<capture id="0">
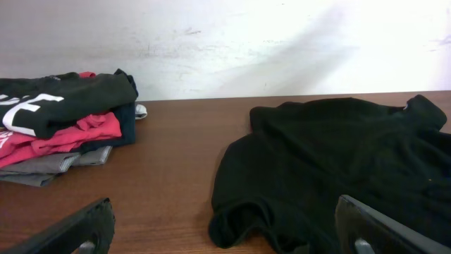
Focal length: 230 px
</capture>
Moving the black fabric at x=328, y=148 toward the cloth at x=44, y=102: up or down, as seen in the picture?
Up.

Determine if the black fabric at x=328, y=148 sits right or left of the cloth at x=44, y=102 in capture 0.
Right.

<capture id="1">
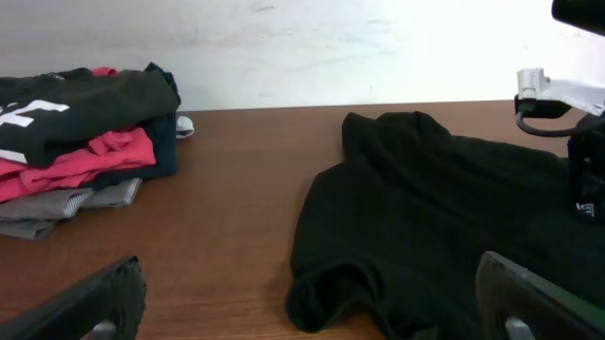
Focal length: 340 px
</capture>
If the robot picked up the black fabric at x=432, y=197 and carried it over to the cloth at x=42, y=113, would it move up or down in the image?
Up.

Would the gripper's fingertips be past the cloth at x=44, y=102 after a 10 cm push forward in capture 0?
No.

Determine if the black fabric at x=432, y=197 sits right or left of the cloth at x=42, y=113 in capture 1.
Right.

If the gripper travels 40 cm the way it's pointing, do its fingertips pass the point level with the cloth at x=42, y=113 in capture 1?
Yes.

